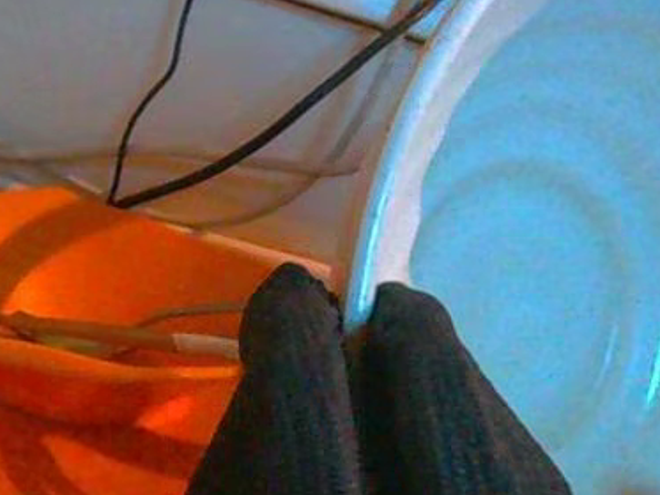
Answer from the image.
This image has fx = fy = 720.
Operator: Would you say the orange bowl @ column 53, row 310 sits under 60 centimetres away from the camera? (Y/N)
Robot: Y
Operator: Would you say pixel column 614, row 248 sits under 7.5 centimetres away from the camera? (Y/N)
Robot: N
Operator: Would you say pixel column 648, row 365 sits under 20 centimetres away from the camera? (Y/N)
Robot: Y
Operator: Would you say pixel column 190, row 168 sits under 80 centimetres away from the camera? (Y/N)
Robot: Y
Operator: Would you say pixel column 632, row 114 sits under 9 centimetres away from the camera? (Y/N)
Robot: N
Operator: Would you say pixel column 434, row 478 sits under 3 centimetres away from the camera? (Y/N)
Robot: N
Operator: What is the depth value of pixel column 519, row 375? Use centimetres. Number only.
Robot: 15.8
